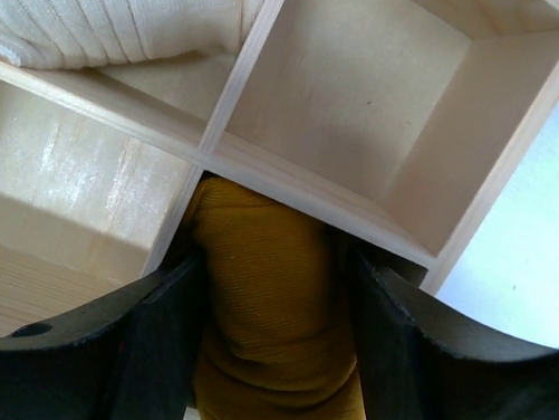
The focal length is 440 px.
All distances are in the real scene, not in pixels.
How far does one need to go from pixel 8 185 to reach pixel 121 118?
0.081 m

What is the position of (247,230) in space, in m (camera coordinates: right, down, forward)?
(-0.009, 0.006, 0.121)

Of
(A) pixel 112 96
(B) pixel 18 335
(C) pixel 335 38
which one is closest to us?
(B) pixel 18 335

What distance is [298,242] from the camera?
0.124 metres

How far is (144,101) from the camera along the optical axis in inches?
5.40

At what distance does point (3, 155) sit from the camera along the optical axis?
156 mm

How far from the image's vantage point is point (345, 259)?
0.465ft

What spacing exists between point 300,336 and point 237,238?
0.110 feet

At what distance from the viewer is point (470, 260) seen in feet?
0.616

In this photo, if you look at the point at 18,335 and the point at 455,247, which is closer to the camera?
the point at 18,335

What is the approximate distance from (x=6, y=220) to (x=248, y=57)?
11.6cm

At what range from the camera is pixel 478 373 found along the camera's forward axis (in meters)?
0.048

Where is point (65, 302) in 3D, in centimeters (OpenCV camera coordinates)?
(-7.7, 3.3, 15.9)

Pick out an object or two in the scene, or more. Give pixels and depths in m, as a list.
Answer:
- wooden box (519, 132): 0.114 m
- socks (275, 379): 0.126 m

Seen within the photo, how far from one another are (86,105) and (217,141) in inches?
1.25

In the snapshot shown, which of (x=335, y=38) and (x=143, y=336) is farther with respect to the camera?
(x=335, y=38)

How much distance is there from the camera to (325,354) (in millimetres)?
127

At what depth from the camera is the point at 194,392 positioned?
0.135 metres
